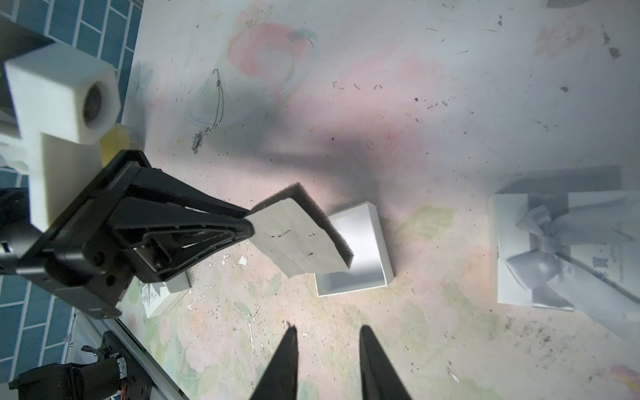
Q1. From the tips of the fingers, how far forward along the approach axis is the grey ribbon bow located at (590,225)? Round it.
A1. Approximately 6 cm.

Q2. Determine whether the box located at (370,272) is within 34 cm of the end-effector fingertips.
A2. Yes.

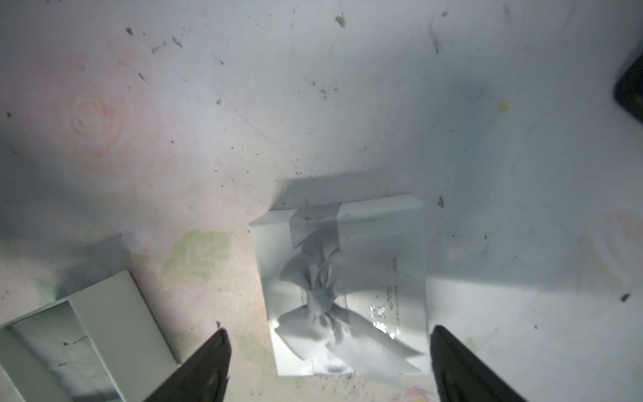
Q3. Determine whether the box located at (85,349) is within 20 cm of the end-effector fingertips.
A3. Yes.

